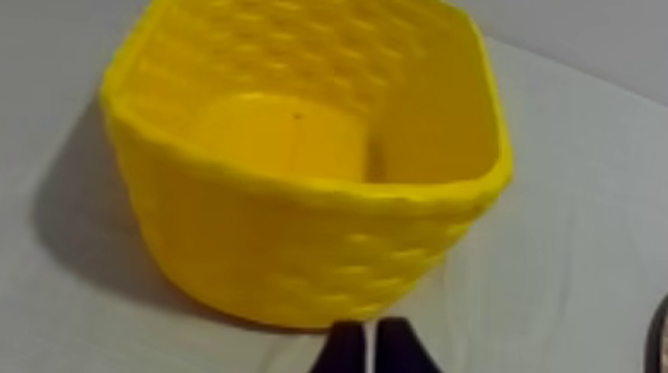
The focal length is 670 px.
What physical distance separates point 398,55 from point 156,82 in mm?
173

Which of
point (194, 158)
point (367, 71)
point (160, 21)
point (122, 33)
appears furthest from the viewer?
point (122, 33)

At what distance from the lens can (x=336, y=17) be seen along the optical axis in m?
0.453

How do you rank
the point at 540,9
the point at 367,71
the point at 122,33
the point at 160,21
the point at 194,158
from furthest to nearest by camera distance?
1. the point at 540,9
2. the point at 122,33
3. the point at 367,71
4. the point at 160,21
5. the point at 194,158

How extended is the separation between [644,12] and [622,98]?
0.104 metres

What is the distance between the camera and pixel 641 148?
627 millimetres

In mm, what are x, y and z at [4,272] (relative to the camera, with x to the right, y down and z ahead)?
(-183, 46, 333)

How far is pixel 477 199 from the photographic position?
0.886ft

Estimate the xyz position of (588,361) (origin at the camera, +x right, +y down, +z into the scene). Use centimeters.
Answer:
(15.6, 10.7, 37.6)

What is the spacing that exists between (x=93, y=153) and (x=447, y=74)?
239 millimetres

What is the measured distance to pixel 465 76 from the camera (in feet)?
1.293

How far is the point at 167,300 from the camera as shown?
0.346 meters

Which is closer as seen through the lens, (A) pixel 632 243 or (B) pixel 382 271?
(B) pixel 382 271

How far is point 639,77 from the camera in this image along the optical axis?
2.356 ft

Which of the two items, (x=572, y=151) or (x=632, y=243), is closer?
(x=632, y=243)

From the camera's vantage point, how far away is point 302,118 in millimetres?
478

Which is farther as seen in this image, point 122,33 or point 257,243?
point 122,33

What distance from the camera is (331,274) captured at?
0.969 feet

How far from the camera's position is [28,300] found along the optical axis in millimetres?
323

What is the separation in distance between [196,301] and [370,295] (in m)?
0.097

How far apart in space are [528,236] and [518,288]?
0.192 ft

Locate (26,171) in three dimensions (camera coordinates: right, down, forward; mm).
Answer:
(-200, -11, 399)
